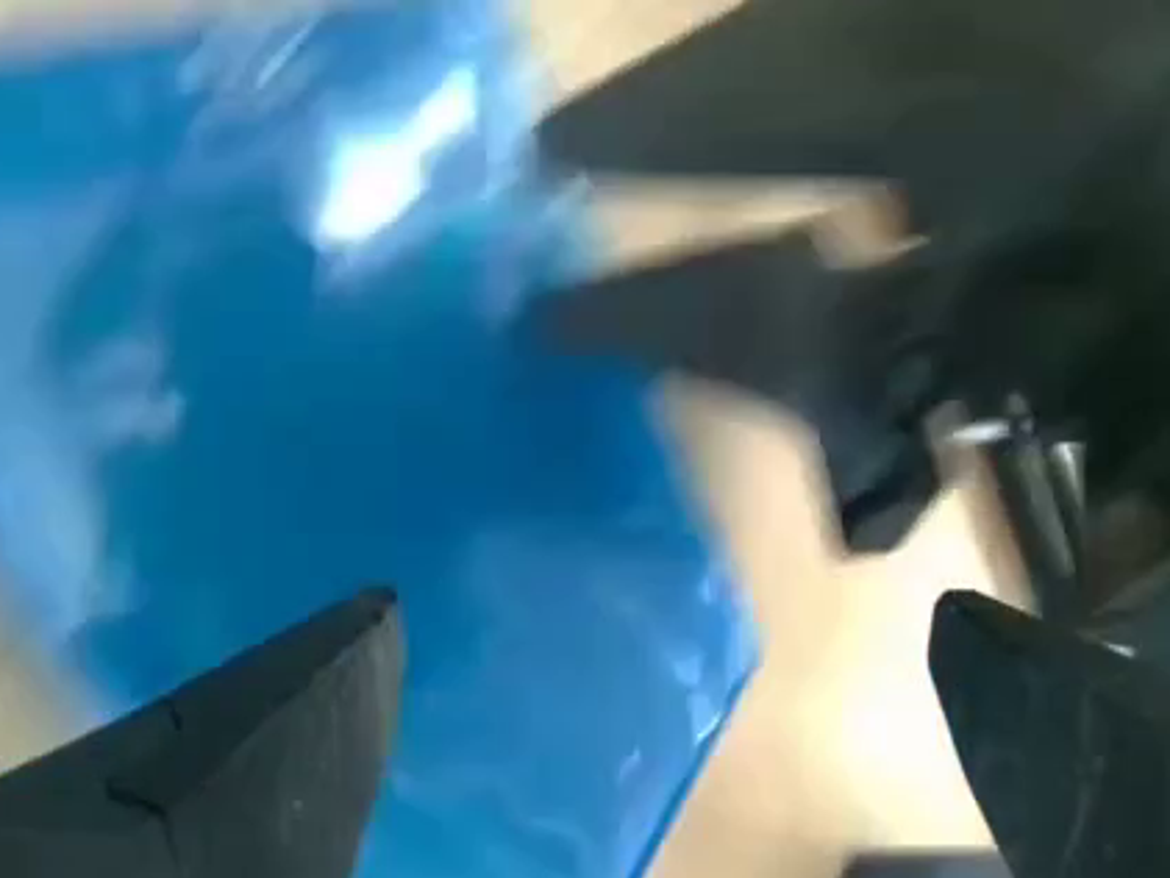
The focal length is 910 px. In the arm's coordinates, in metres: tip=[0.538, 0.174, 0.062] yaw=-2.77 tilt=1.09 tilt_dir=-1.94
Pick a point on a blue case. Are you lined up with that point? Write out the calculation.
Blue case: at (382, 476)
Where the gripper would land if it went straight down: (319, 699)
Error right in the picture ≈ 0.006 m
Error up in the picture ≈ 0.040 m
Picture right, in the arm's axes = (cos(yaw), sin(yaw)) = (cos(-2.77), sin(-2.77)) = (-0.932, -0.363)
Picture up, in the arm's axes = (-sin(yaw), cos(yaw)) = (0.363, -0.932)
Move = error right × picture right + error up × picture up = 0.006 × (-0.932, -0.363) + 0.040 × (0.363, -0.932) = (0.009, -0.039) m
Goal = tip + move = (0.538, 0.174) + (0.009, -0.039) = (0.547, 0.135) m
Length of the move = √(0.009² + (-0.039)²) = 0.040 m
Lined up (within 0.02 m)? 0.040 ≥ 0.02, so no
